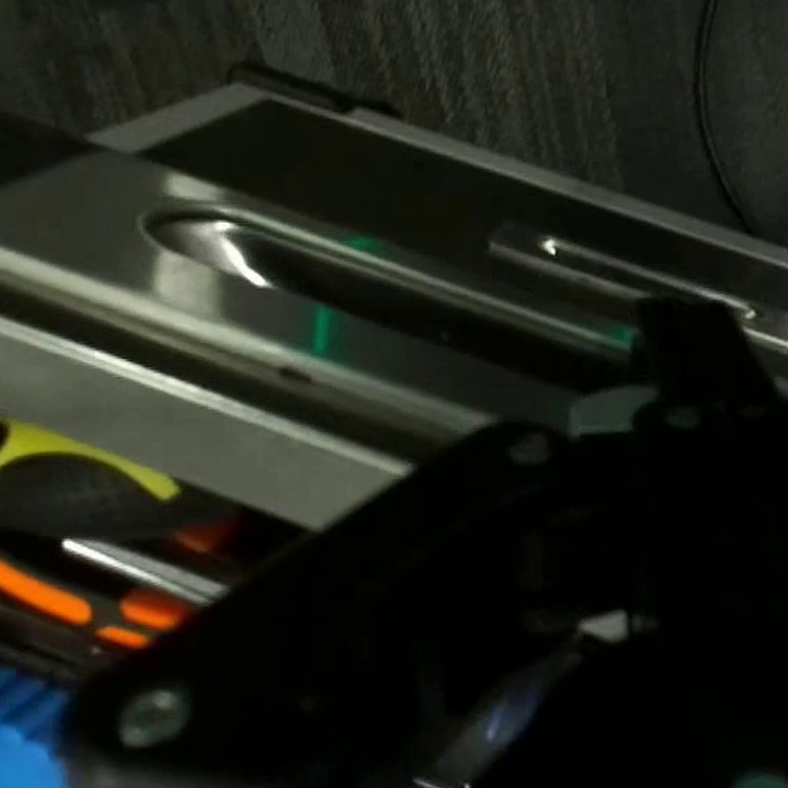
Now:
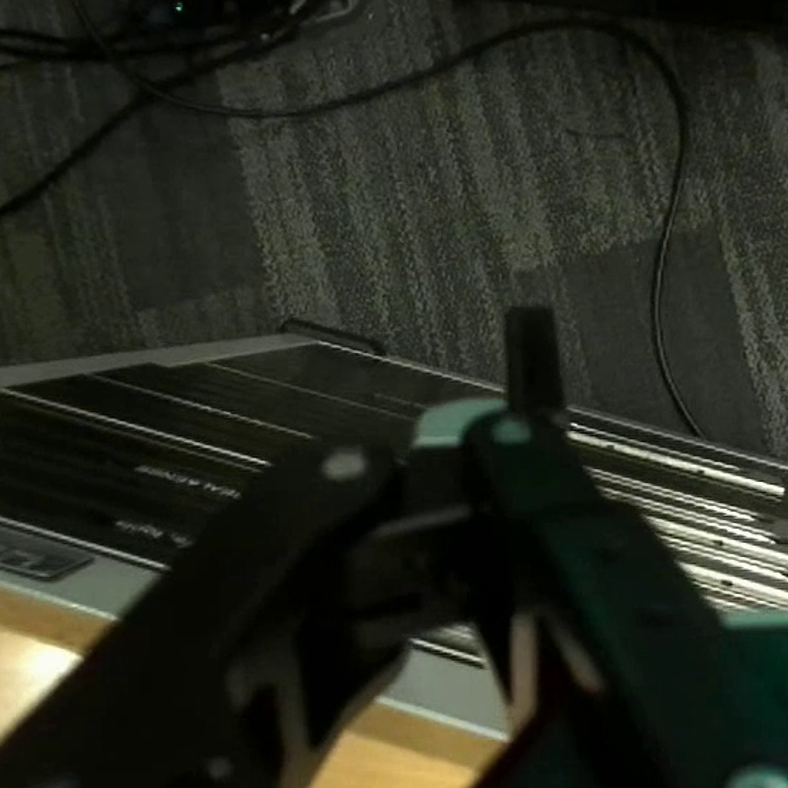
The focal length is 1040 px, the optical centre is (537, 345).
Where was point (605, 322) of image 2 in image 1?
[637, 67]
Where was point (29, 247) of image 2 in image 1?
out of view
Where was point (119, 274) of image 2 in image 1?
out of view
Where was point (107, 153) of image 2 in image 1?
out of view
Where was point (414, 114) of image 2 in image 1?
out of view
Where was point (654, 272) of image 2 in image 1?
[702, 8]
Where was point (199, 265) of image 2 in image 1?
out of view
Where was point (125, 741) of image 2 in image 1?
on the gripper
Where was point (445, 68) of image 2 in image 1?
out of view
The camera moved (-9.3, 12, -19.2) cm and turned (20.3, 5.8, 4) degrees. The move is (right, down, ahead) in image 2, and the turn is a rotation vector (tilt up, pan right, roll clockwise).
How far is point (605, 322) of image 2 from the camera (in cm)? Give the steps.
Same point in image 1: (637, 67)
Lens distortion: small
With the camera's turn undone = (637, 67) rotated by (-20.3, -5.8, -4) degrees = (523, 440)
Shift in y = 440 − 322 = 118 px
Pixels from centre = 440 − 345 = 95 px
Depth = (focal length × move down − pixels from centre × move ahead) / shift = (1040 × 12 − 95 × (-19.2)) / 118 = (12480 − (-1824)) / 118 = 14304 / 118 = 121.2 cm
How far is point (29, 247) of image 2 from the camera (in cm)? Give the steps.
Same point in image 1: out of view, so can't triangulate
Depth by eye ≈ 131.0 cm
